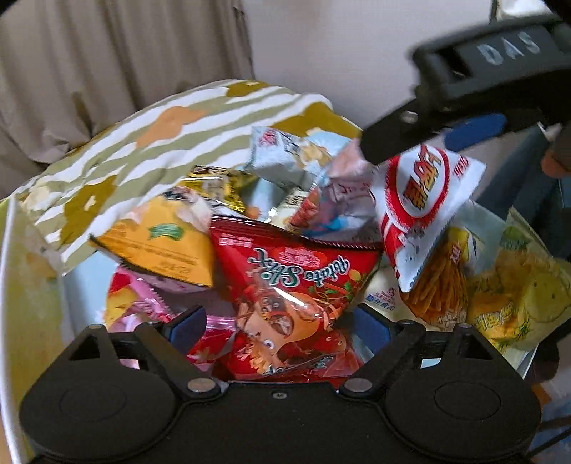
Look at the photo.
1. Where along the depth axis is the point at (448, 338), counting from the camera?
A) 8.2 cm B) 36.1 cm C) 17.2 cm
A
2. I'm checking: the point at (238, 342) further than 30 cm from the camera?
A) Yes B) No
B
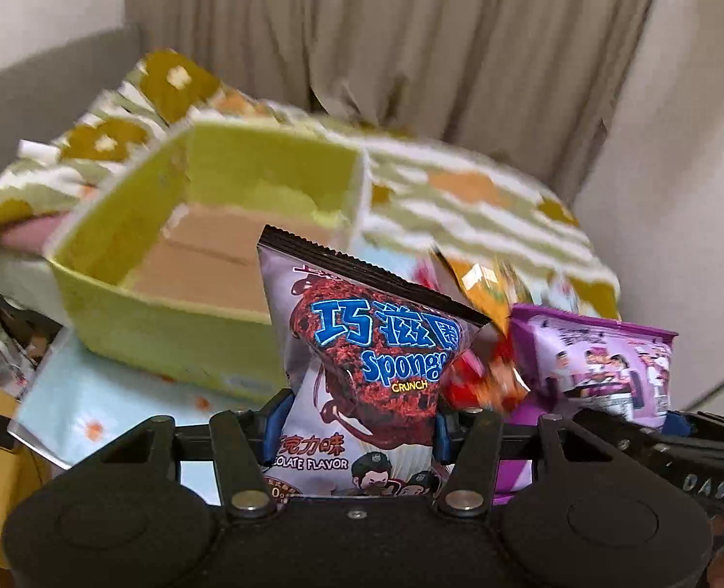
3. Where along the depth axis is the point at (500, 124), counting from the camera?
A) 70.6 cm B) 20.3 cm C) 37.9 cm D) 131.5 cm
D
4. I'm checking: the point at (448, 277) further than 50 cm from the camera?
A) No B) Yes
A
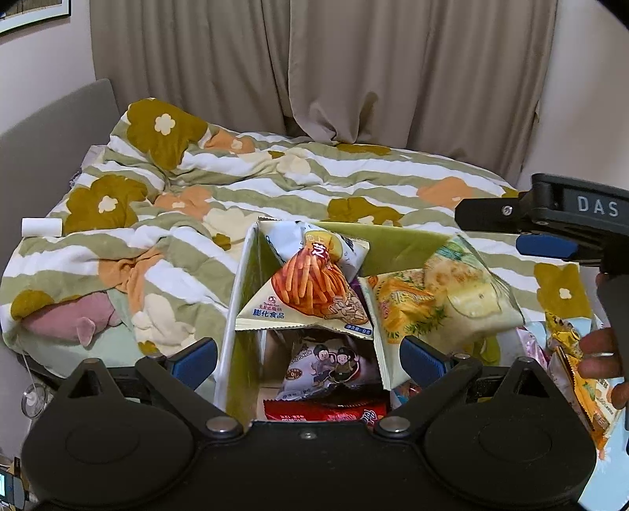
5. Where along the depth axis is the point at (435, 207), counting from the camera?
A) 134.0 cm B) 86.0 cm
B
6. I'm checking: the point at (338, 124) further than 60 cm from the camera?
A) Yes B) No
A
